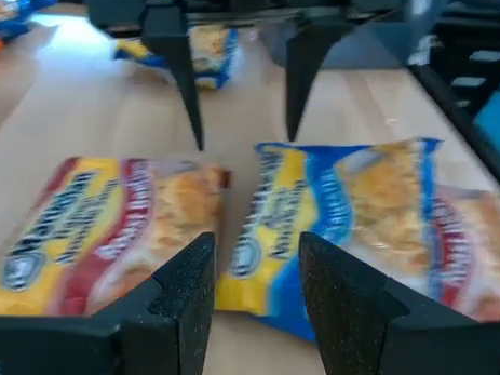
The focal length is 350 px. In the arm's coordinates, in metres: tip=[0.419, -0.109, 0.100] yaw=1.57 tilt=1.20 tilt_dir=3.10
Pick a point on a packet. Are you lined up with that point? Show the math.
Packet: pixel (123, 211)
Where the gripper would land if lowered vertically: (220, 373)
Offset right in the image ≈ -0.060 m
Offset up in the image ≈ 0.066 m
Image right, in the arm's axes = (cos(yaw), sin(yaw)) = (cos(1.57), sin(1.57)) = (0.001, 1.000)
Image up, in the arm's axes = (-sin(yaw), cos(yaw)) = (-1.000, 0.001)
Move = offset right · image right + offset up · image up = -0.060 · (0.001, 1.000) + 0.066 · (-1.000, 0.001) = (-0.066, -0.060) m
New position = tip + move = (0.419, -0.109) + (-0.066, -0.060) = (0.353, -0.169) m
Distance to move = √((-0.066)² + (-0.060)²) = 0.089 m
Lined up (within 0.02 m)? 0.089 ≥ 0.02, so no
